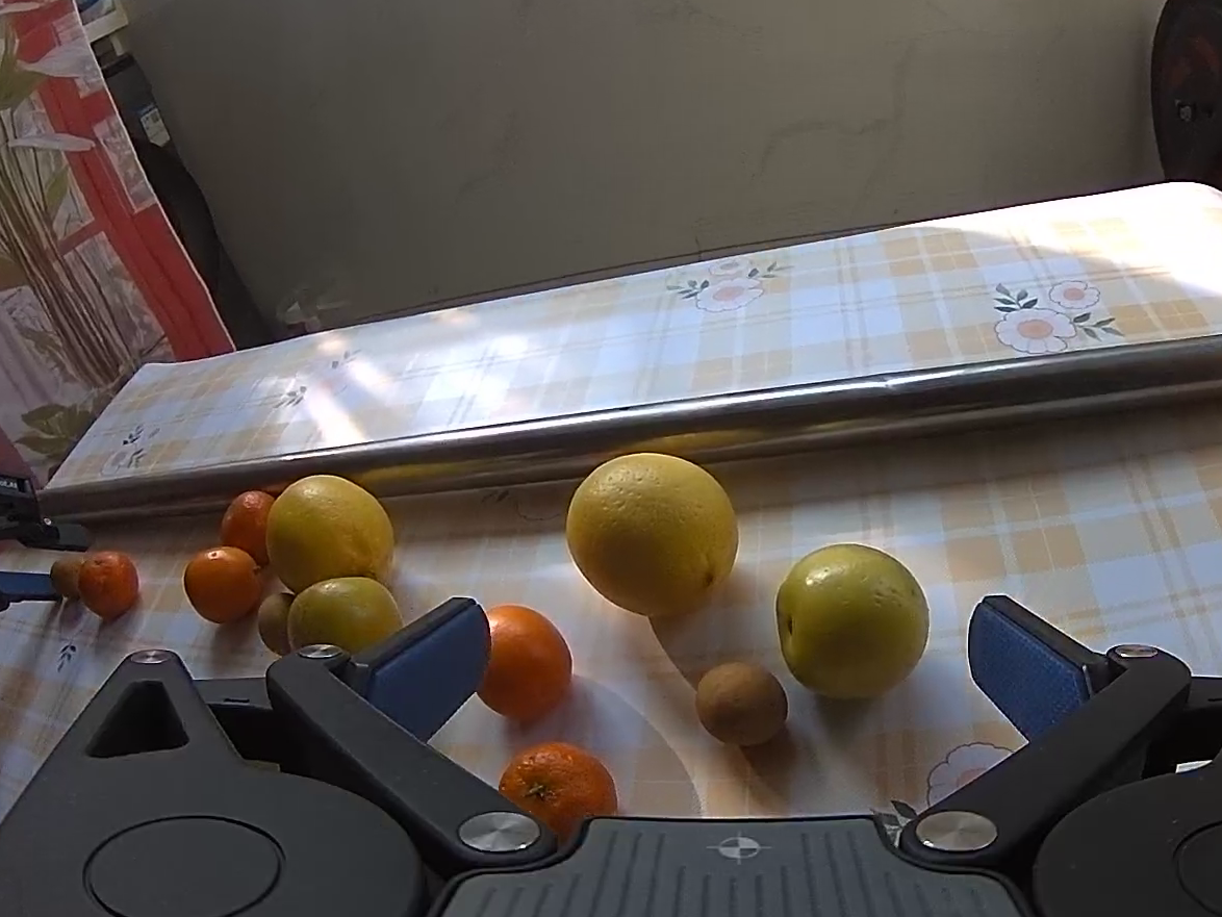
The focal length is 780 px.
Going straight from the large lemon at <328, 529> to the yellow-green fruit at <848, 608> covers 20.8 cm.
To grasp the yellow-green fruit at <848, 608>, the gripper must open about 4.4 cm.
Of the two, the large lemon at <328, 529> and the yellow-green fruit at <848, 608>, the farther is the large lemon.
